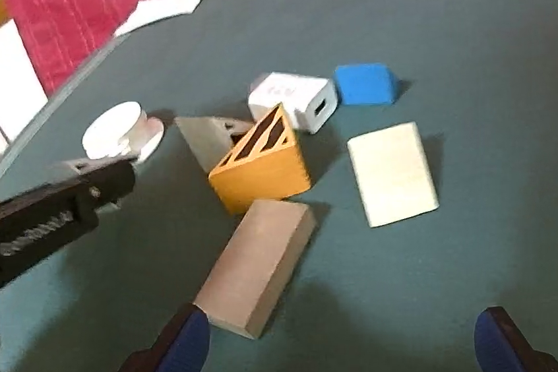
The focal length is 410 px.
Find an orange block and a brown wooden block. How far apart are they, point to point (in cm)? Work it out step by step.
Orange block: pixel (263, 165), depth ~ 17.9 cm
Brown wooden block: pixel (248, 278), depth ~ 15.1 cm
Difference in the image plane ~ 4.5 cm
Depth difference = 17.9 - 15.1 = 2.8 cm
Total distance = sqrt(difference in the image plane**2 + depth difference**2) = sqrt(4.5**2 + 2.8**2) = 5.3 cm
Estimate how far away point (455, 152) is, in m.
0.193
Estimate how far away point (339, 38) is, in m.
0.308
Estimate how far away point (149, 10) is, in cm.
52.8
